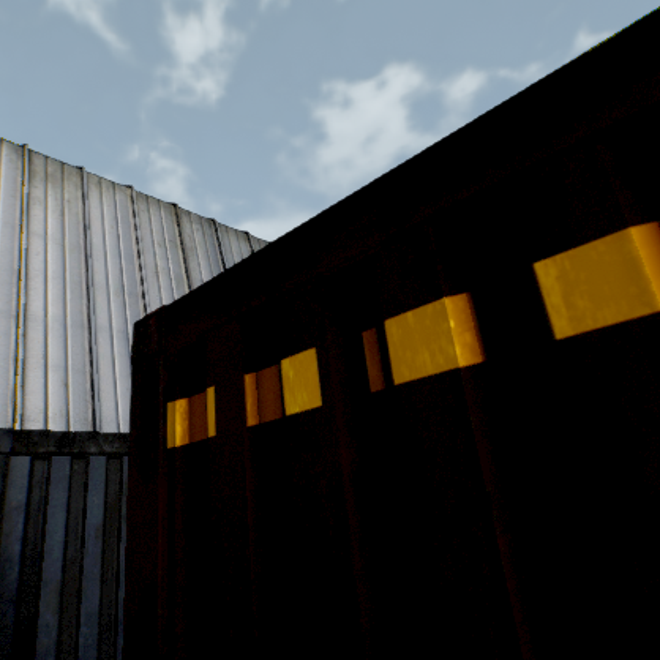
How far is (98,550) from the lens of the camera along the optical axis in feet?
13.2

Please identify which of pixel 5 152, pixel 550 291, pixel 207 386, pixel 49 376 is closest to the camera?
pixel 550 291

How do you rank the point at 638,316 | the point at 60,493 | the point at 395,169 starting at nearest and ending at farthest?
the point at 638,316, the point at 395,169, the point at 60,493

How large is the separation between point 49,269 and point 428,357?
11.9 meters

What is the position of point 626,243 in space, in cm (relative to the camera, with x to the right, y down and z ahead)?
(52, -15, 91)

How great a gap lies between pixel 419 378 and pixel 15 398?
10.0 metres

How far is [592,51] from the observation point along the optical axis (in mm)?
1001

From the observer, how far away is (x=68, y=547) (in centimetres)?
388

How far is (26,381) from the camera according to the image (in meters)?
9.40

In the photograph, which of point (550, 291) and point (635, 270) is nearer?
point (635, 270)

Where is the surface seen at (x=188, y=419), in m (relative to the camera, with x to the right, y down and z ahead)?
(-0.50, 0.31, 1.75)

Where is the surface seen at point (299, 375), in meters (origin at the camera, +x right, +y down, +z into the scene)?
(-0.09, 0.12, 1.39)

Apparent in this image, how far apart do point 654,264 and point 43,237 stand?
12813 mm

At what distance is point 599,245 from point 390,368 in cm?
50

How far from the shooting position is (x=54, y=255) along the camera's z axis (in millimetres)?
11271

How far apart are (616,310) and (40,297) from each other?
1170cm

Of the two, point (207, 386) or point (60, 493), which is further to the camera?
point (60, 493)

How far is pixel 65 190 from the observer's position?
12494 millimetres

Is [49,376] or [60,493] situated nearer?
[60,493]

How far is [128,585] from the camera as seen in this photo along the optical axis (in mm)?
1746

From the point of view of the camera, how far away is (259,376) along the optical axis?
1.54 meters

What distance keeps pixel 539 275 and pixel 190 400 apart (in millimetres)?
1234

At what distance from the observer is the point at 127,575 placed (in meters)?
1.76
